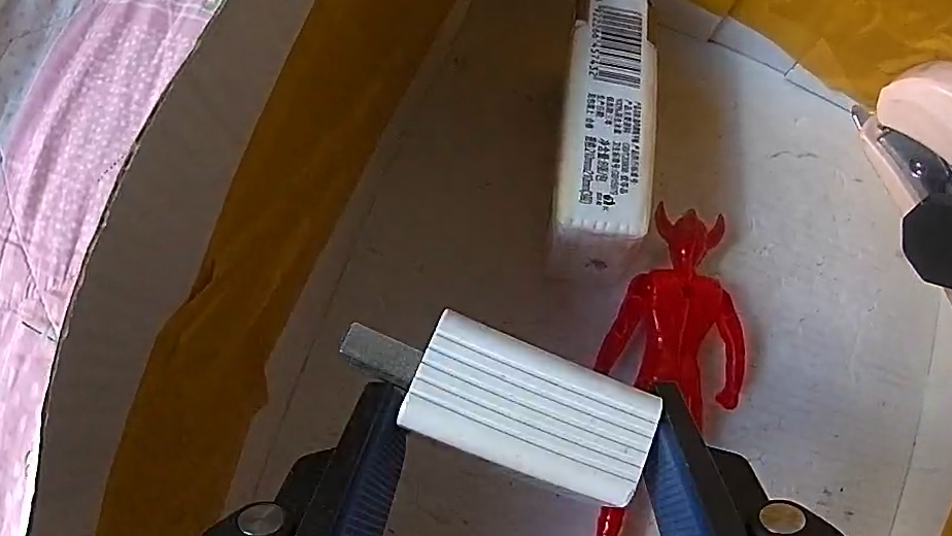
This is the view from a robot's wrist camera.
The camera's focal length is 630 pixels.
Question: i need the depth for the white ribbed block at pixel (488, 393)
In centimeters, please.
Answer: Looks like 10.2 centimeters.

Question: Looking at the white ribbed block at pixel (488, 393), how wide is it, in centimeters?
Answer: It's about 2.1 centimeters across.

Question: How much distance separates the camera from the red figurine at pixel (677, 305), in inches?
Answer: It's roughly 7.4 inches from the lens.

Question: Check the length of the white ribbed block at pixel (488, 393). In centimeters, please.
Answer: Probably 4.1 centimeters.

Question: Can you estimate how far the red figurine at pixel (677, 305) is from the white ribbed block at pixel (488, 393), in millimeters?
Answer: Roughly 101 millimeters in a straight line.

